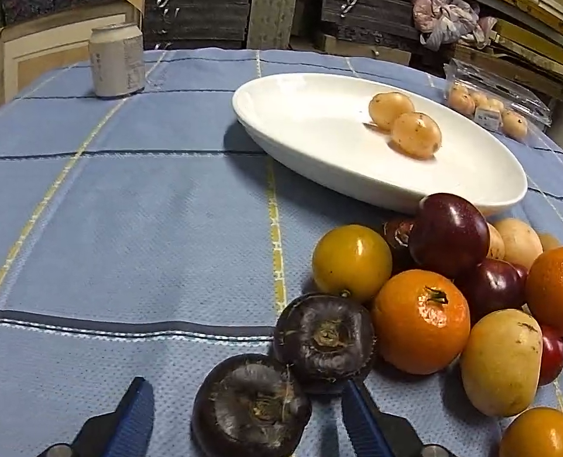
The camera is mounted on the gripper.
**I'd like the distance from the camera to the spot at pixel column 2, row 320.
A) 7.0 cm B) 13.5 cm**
B

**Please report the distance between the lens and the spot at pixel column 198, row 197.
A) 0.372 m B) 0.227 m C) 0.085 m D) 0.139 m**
B

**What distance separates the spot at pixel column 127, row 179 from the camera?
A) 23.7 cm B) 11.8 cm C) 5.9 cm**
A

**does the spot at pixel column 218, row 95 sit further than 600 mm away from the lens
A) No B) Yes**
A

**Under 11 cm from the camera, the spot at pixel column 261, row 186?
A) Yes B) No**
B

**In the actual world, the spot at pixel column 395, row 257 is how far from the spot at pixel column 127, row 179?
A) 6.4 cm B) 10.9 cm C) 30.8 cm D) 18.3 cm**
D

